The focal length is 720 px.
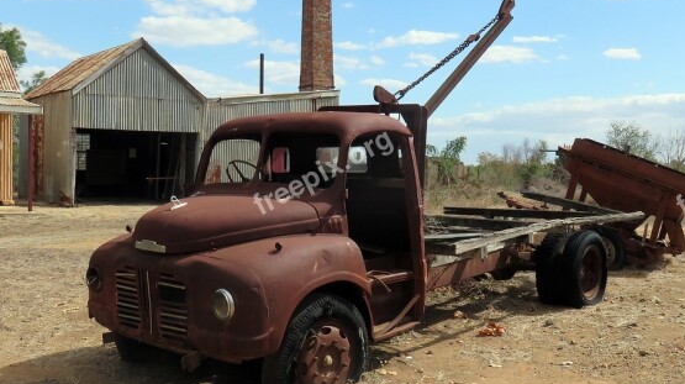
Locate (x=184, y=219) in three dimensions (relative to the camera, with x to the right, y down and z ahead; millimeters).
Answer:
(-1059, 183, 4841)

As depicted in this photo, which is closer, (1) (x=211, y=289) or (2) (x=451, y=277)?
(1) (x=211, y=289)

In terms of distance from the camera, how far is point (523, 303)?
27.5 ft

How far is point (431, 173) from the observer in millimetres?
27577

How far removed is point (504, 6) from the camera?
1048cm

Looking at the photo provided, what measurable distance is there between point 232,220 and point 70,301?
4182 millimetres

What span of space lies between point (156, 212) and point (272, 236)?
83 cm

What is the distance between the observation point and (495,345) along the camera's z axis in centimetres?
667

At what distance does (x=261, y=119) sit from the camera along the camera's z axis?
19.6 ft

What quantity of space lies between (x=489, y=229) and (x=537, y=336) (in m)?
1.71

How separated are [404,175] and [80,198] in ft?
70.7

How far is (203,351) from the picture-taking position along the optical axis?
4.56 m

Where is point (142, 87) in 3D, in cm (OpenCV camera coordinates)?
(-614, -322, 2229)

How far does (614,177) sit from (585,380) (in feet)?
21.1

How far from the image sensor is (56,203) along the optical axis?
21.8 m

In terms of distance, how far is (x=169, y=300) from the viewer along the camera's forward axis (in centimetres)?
476

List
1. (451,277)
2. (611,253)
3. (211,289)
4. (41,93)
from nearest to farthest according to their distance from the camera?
(211,289) < (451,277) < (611,253) < (41,93)

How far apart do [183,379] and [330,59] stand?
70.7ft

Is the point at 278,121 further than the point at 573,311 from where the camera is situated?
No

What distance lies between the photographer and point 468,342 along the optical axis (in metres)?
6.75

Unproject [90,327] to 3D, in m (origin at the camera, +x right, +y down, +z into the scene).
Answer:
(-2.49, 1.35, 7.14)

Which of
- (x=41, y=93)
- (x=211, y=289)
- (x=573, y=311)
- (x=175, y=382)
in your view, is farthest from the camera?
(x=41, y=93)

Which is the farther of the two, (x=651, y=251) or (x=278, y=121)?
(x=651, y=251)
